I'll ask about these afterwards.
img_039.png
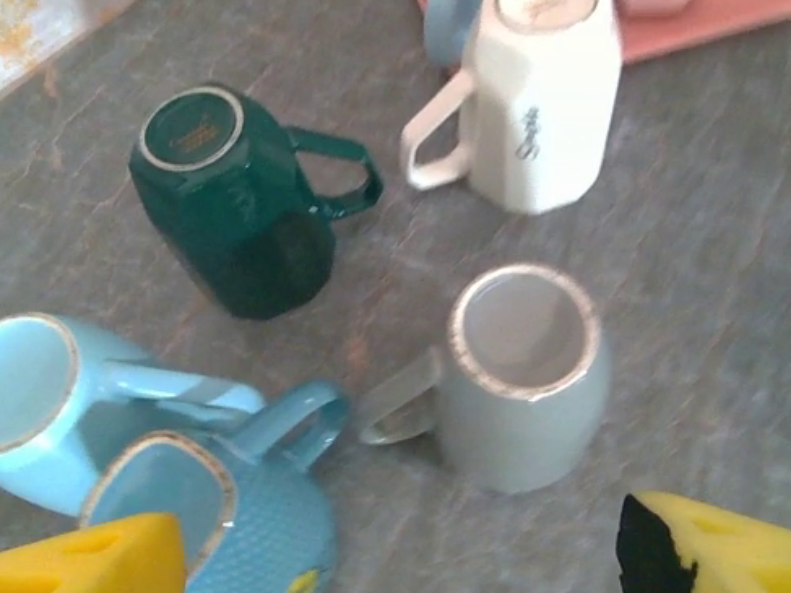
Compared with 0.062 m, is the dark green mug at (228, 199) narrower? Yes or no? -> No.
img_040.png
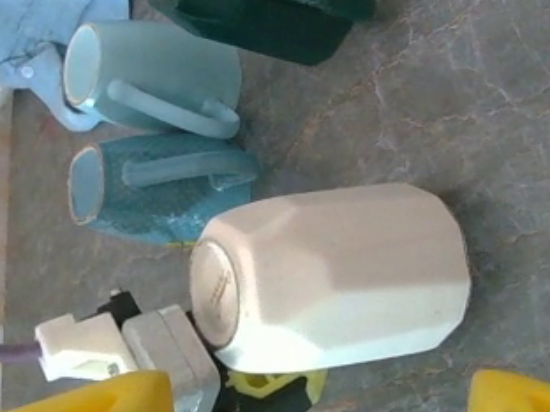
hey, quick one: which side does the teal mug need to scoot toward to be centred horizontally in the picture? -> Right.
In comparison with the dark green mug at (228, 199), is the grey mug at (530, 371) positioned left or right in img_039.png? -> Right.
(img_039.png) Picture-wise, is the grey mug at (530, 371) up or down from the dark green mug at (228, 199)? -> Down.
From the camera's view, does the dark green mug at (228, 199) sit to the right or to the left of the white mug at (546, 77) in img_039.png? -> Left.
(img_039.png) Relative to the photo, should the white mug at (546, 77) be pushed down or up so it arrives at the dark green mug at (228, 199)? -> Down.
